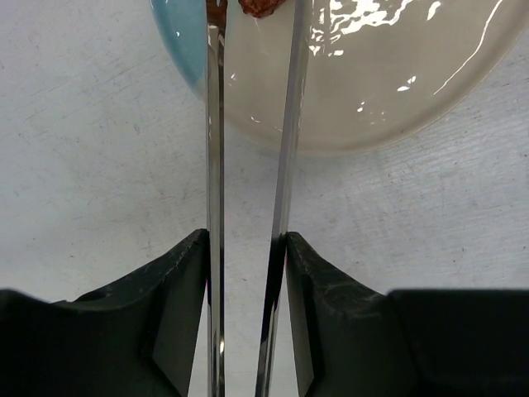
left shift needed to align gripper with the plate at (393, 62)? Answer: No
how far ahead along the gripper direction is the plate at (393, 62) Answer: Roughly 95 millimeters.
